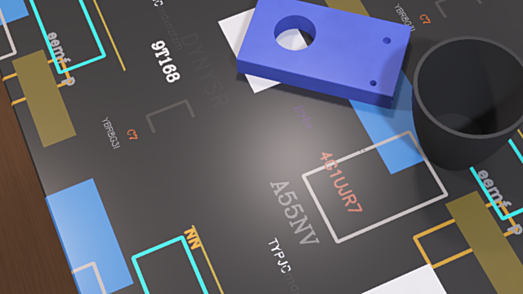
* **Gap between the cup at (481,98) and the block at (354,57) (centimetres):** 2.8 centimeters
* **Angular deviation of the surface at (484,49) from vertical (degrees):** 3°
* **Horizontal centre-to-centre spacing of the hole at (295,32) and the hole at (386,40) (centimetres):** 8.6 centimeters
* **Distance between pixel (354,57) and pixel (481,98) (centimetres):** 12.1 centimeters
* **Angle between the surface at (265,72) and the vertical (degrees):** 0°
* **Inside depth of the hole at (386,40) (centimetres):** 0.7 centimeters
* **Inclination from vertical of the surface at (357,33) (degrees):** 90°
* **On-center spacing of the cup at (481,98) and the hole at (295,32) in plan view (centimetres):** 17.7 centimeters
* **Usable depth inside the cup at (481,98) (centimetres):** 9.5 centimeters
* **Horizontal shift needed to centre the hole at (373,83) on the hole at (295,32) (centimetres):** 9.0 centimeters
